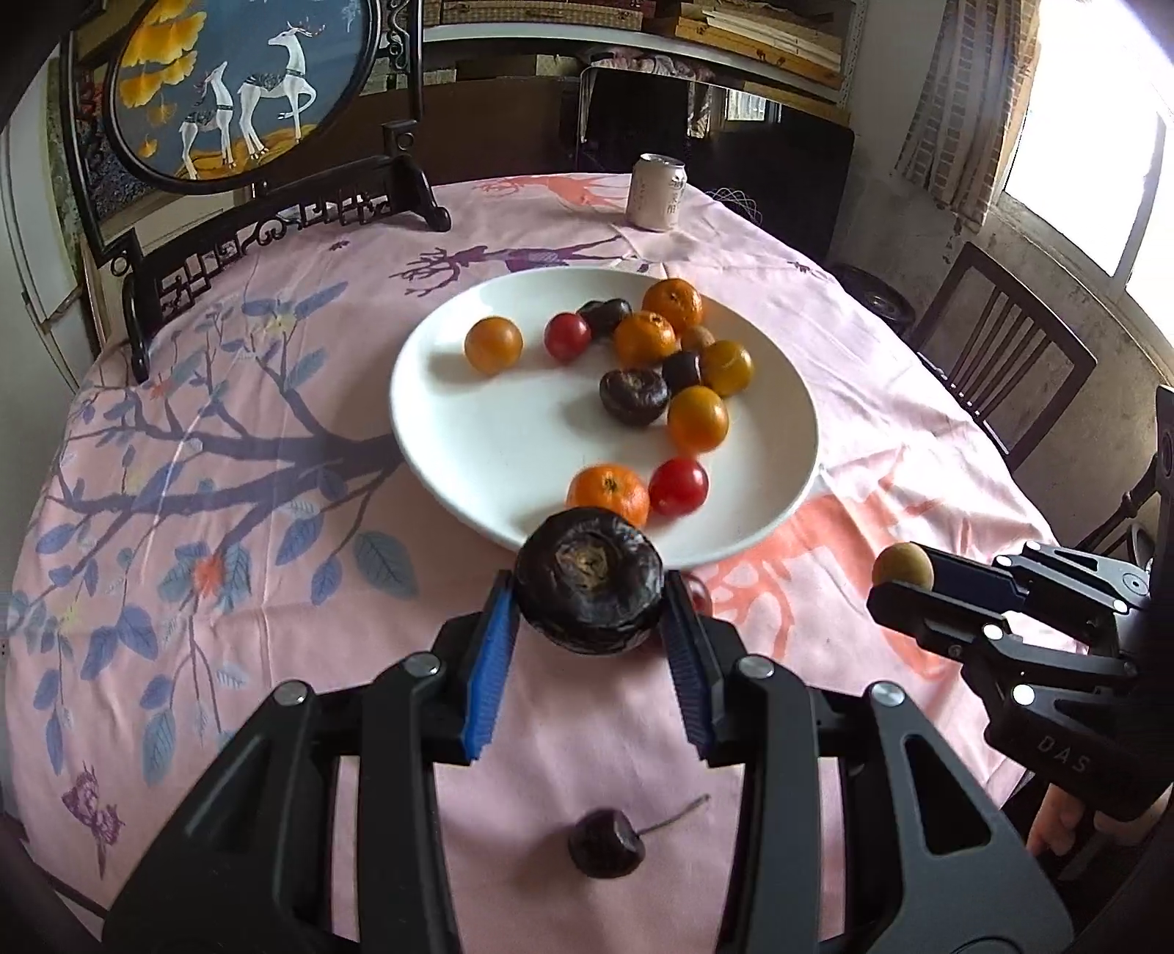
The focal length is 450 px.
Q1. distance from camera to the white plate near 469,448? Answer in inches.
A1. roughly 9.6 inches

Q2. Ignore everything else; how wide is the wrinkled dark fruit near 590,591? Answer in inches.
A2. roughly 1.6 inches

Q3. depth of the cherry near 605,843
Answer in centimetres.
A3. roughly 12.0 centimetres

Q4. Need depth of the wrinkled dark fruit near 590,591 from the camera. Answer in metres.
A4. roughly 0.109 metres

